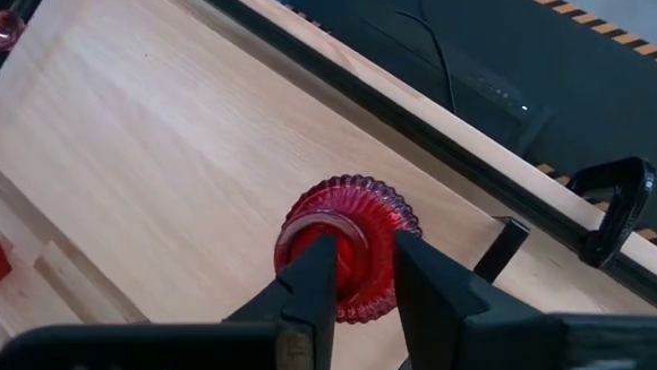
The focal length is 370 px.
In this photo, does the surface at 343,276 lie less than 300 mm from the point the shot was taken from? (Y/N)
Y
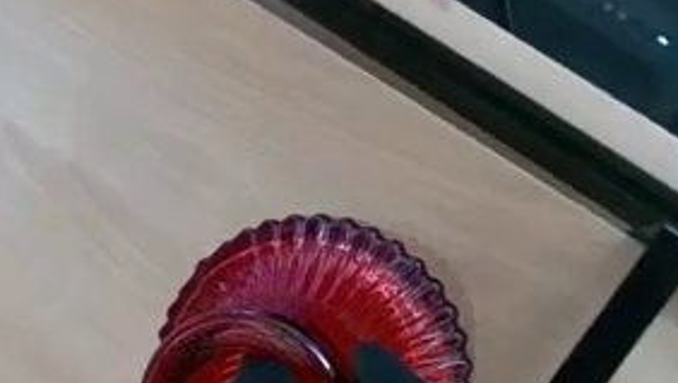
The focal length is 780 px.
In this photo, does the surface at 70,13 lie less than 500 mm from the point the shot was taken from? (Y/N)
Y
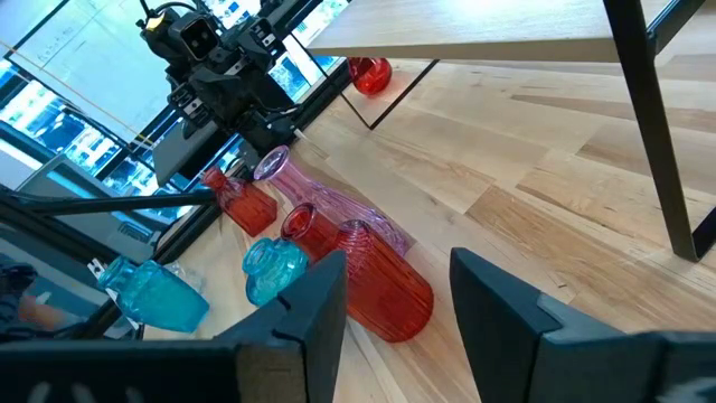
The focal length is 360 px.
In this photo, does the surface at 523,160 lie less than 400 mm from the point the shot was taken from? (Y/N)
Y
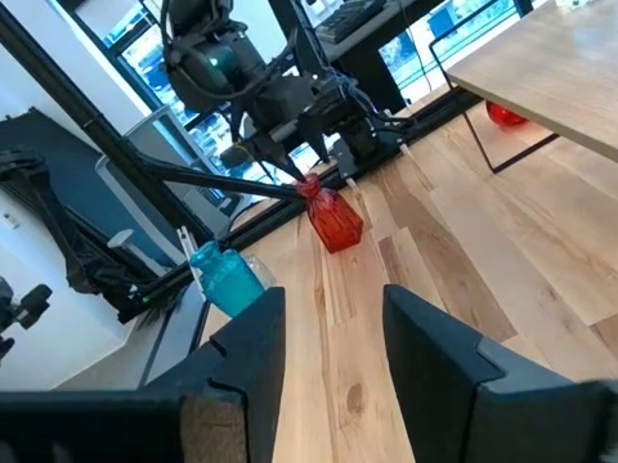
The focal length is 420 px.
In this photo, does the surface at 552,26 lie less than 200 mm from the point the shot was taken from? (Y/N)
N
